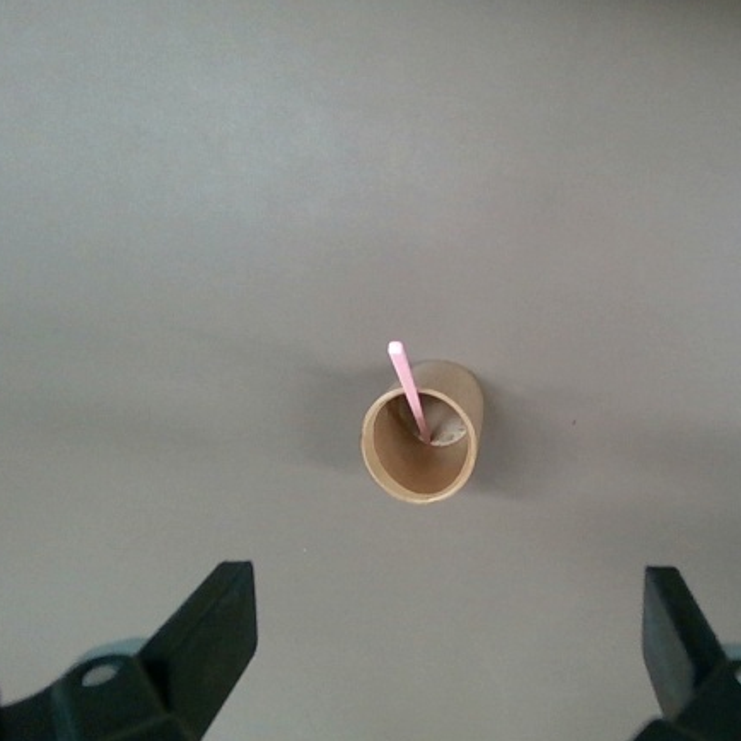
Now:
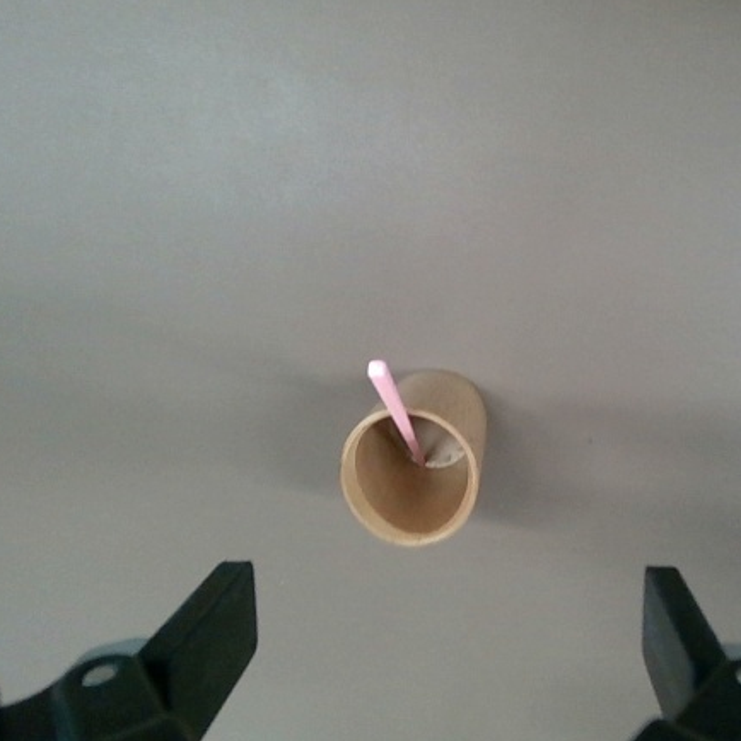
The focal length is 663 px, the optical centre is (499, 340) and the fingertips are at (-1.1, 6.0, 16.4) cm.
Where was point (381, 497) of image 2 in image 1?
[394, 464]
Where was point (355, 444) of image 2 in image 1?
[374, 418]
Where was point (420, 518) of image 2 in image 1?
[427, 482]
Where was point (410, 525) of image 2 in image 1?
[418, 487]
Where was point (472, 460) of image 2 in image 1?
[471, 431]
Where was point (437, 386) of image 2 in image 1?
[441, 373]
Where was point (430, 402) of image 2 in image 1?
[435, 384]
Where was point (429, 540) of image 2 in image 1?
[434, 499]
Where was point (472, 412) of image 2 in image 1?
[471, 395]
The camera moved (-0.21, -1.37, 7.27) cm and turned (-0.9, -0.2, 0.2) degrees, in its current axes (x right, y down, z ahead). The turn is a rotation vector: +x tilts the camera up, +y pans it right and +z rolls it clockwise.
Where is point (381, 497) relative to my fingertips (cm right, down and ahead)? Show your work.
In image 1: (394, 464)
Lens distortion: small
With the camera's turn undone = (394, 464) rotated by (0.9, 0.2, -0.2) degrees = (397, 454)
Disparity in y = 454 - 497 = -43 px
Pixels from centre = 454 - 340 = 114 px
Depth = (focal length × move down - pixels from centre × move ahead) / disparity = (663 × (-1.37) - 114 × 7.27) / (-43) = (-908.31 - 828.78) / (-43) = -1737.09 / (-43) = 40.4 cm
Right of the camera = (x - centre x) × depth / focal length = (381 - 499) × 40.4 / 663 = -7.2 cm
Down from the camera = (y - centre y) × depth / focal length = (497 - 340) × 40.4 / 663 = 9.6 cm
Offset = (right, down, depth) - fingertips = (-7.2, 9.6, 40.4) - (-1.1, 6.0, 16.4) = (-6.1, 3.6, 24.0) cm
If I closed now, would that point be between the fingertips? no
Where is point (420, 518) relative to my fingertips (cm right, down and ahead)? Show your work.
In image 1: (427, 482)
Lens distortion: small
With the camera's turn undone = (427, 482) rotated by (0.9, 0.2, -0.2) degrees = (430, 471)
Disparity in y = 471 - 518 = -47 px
Pixels from centre = 471 - 340 = 131 px
Depth = (focal length × move down - pixels from centre × move ahead) / disparity = (663 × (-1.37) - 131 × 7.27) / (-47) = (-908.31 - 952.37) / (-47) = -1860.68 / (-47) = 39.6 cm
Right of the camera = (x - centre x) × depth / focal length = (420 - 499) × 39.6 / 663 = -4.7 cm
Down from the camera = (y - centre y) × depth / focal length = (518 - 340) × 39.6 / 663 = 10.6 cm
Offset = (right, down, depth) - fingertips = (-4.7, 10.6, 39.6) - (-1.1, 6.0, 16.4) = (-3.6, 4.6, 23.2) cm
If I closed now, would that point be between the fingertips? no
